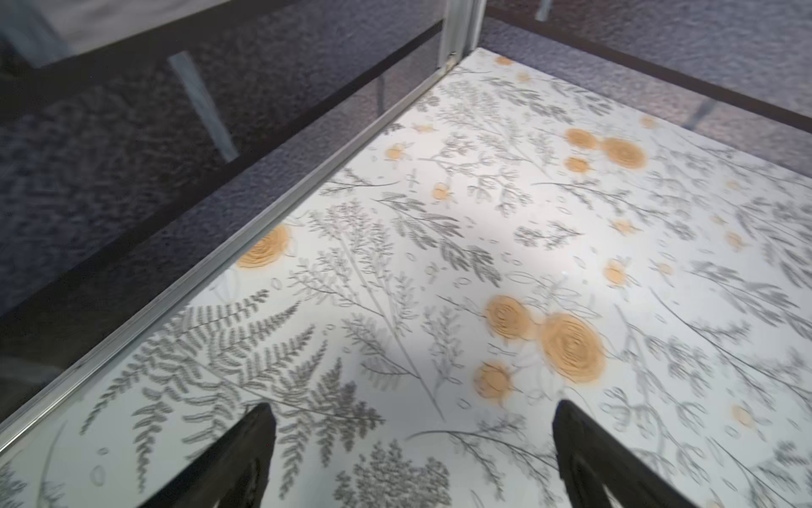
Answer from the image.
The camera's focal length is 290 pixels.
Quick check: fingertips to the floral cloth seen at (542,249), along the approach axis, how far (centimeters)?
12.7cm.
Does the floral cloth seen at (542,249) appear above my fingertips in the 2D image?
Yes.
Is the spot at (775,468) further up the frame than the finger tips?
No.
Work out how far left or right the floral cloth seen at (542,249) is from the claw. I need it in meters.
0.098m right.
